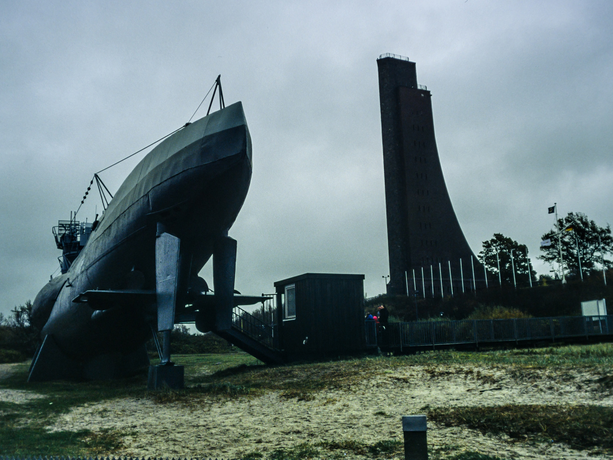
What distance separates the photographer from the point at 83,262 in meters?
18.7

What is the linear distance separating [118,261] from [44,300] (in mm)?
9419

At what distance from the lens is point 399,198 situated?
65339 mm

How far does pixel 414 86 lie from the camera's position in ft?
228

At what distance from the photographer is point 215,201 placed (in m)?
13.6

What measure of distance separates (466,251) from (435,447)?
62.9 metres

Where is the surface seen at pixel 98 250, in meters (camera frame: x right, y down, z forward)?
(-6.77, 0.67, 16.88)

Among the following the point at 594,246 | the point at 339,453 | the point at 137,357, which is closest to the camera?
the point at 339,453

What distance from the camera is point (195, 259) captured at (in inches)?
617

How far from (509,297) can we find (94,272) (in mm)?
30018

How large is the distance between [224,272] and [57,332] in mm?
8405

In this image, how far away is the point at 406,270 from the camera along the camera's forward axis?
6442 centimetres

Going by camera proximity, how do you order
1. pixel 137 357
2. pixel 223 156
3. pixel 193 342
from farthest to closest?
pixel 193 342 > pixel 137 357 > pixel 223 156

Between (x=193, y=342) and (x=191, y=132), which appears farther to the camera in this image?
(x=193, y=342)

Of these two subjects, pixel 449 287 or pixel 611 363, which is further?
pixel 449 287

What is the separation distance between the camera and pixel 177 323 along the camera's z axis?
52.2ft

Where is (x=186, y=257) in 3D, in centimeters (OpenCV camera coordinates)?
(-351, 81, 1504)

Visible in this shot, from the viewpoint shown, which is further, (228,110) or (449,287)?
(449,287)

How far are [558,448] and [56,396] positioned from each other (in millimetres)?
11768

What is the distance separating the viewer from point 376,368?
13.1 meters

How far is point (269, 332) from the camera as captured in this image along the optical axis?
2107 cm

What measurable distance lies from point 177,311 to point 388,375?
6.98 meters

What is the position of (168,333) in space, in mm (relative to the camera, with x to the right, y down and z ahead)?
(-3604, 2699, 13503)
